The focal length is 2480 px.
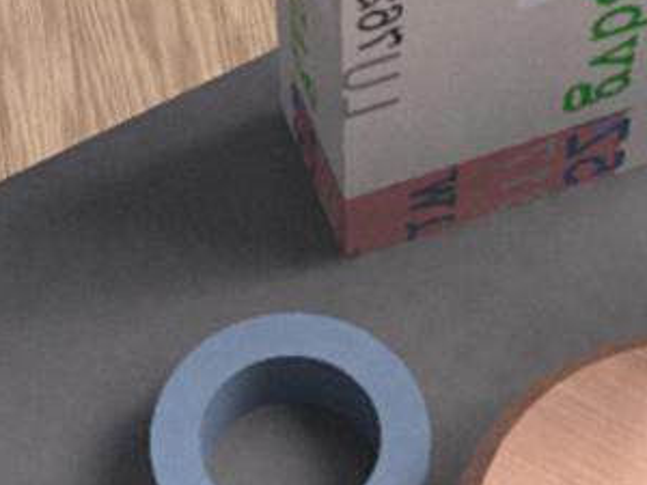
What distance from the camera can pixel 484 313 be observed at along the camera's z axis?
0.464 metres

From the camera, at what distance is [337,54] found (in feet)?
1.349

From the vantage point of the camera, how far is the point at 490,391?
45.6 centimetres

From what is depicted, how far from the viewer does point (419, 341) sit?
462 mm

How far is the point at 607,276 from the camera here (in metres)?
0.467

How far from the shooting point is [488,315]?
464 mm

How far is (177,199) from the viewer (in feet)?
1.566

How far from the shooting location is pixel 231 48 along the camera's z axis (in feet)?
6.570
